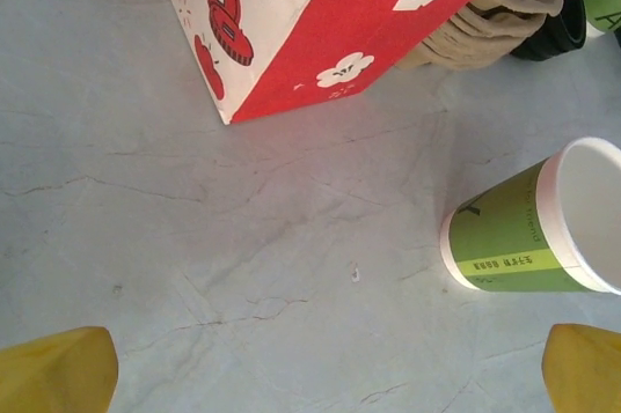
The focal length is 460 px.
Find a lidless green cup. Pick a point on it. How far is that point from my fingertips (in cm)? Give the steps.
Where the fingertips would meet: at (328, 350), depth ≈ 9.3 cm
Lidless green cup: at (502, 241), depth ≈ 26.2 cm
Ahead = object depth − fingertip depth = 26.2 − 9.3 = 16.9 cm
Right of the fingertips ≈ 10.2 cm
Down from the fingertips ≈ 0.1 cm
Distance = √(ahead² + right² + down²) = √(16.9² + 10.2² + 0.1²) = 19.7 cm
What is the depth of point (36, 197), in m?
0.22
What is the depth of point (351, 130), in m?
0.32
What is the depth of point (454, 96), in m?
0.38
